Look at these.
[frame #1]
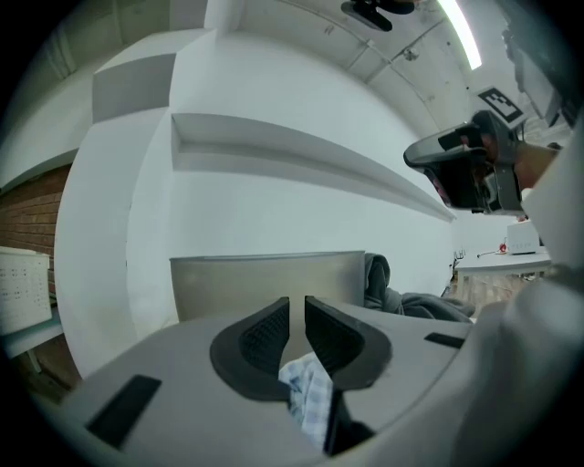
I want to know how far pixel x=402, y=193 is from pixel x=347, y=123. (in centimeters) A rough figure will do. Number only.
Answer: 89
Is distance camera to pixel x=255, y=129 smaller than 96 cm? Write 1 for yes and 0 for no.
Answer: 1
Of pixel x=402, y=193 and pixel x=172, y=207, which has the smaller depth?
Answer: pixel x=172, y=207
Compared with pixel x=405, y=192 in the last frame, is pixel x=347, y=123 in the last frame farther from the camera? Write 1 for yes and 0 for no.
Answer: 0
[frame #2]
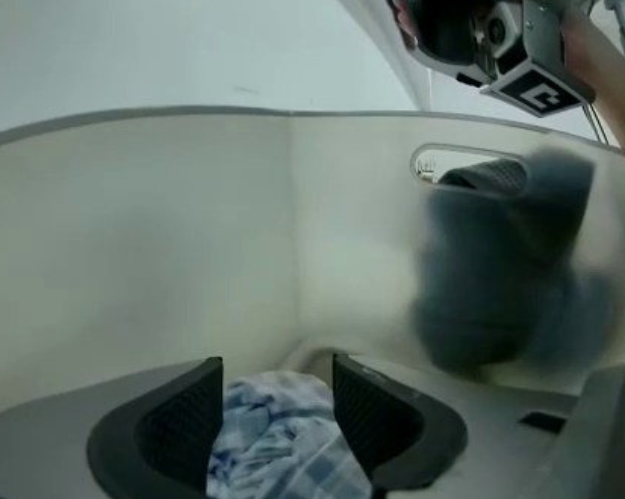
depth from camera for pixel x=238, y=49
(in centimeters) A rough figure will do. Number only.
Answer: 23
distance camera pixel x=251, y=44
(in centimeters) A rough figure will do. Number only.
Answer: 25
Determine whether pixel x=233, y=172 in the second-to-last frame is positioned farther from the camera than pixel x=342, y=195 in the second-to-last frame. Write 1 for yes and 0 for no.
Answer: 0
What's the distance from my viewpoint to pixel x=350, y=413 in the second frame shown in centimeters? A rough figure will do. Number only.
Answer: 8
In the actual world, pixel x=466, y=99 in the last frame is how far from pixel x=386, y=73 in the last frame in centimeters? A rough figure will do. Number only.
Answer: 374
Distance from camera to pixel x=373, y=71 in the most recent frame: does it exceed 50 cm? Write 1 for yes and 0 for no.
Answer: 1
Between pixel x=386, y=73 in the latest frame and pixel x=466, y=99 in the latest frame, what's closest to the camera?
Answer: pixel x=386, y=73 in the latest frame
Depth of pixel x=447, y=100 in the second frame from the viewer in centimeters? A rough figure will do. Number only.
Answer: 338
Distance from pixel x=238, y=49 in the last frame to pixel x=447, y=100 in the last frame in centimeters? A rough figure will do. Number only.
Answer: 463
